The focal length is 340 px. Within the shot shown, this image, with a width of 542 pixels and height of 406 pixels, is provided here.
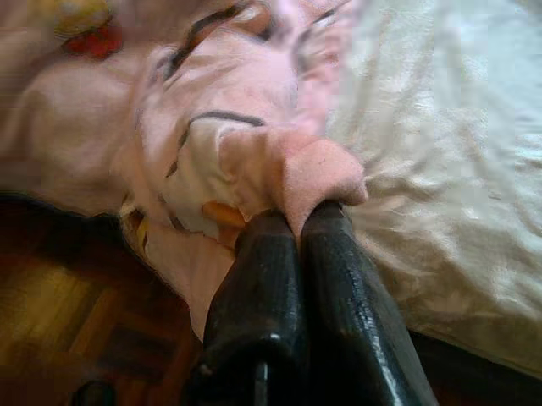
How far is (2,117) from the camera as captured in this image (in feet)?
1.189

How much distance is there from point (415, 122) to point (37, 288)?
35.32 inches

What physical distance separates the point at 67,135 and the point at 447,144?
1.800 ft

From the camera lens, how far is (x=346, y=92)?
51.3 cm

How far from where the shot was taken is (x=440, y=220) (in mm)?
485

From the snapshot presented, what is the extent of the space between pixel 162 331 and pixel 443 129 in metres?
0.767

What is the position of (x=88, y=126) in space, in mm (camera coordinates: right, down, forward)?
(-192, -79, 361)

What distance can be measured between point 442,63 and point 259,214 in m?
0.713

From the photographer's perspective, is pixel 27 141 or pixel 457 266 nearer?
pixel 27 141

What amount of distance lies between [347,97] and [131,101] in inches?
12.18

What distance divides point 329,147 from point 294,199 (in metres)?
0.017

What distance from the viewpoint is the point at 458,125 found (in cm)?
58.6

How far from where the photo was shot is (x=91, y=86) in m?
0.352

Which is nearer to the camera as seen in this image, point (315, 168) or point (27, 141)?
point (315, 168)

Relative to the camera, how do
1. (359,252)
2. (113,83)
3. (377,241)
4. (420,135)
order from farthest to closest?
(420,135), (377,241), (113,83), (359,252)

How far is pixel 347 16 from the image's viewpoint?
0.587 meters

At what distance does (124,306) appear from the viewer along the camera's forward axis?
2.735 feet

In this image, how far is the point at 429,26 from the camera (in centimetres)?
67.9

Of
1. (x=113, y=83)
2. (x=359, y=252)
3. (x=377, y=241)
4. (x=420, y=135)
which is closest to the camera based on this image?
(x=359, y=252)

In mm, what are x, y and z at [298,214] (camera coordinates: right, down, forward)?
(7, 3, 74)

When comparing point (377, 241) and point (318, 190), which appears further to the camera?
point (377, 241)

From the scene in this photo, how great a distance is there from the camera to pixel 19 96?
352 millimetres

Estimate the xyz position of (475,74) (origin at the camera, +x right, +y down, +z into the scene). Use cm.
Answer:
(41.9, -25.5, 67.6)
